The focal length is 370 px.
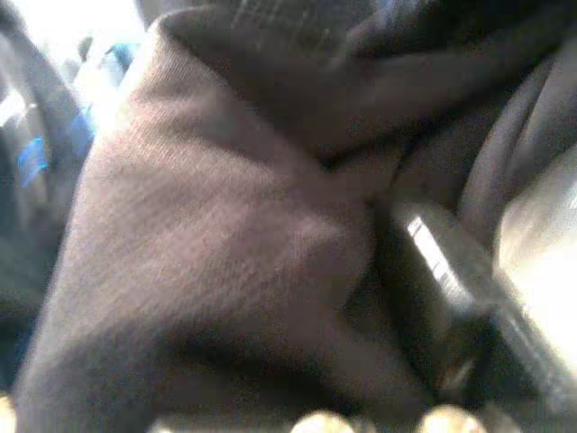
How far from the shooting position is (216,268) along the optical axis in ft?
0.170

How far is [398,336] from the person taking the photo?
0.063 m

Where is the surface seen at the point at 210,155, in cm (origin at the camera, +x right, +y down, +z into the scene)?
(-1.3, -0.9, 6.1)

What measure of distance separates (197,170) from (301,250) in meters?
0.021

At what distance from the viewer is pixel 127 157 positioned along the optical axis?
0.060 m

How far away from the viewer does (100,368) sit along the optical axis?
0.183 feet

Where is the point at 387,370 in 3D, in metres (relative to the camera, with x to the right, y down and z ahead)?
(0.016, 0.026, 0.058)

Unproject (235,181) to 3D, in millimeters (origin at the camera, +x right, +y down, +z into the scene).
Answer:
(-9, -5, 59)

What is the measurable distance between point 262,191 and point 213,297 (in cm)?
1.9

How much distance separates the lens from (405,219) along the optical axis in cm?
6.4

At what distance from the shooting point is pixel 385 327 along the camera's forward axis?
0.208 ft

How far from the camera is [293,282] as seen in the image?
0.055 meters

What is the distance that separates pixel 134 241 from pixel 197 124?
2.3 centimetres

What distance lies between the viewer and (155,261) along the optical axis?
5.3 cm

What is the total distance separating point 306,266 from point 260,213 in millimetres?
11

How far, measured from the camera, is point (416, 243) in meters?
0.060

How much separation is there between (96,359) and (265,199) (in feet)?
0.118
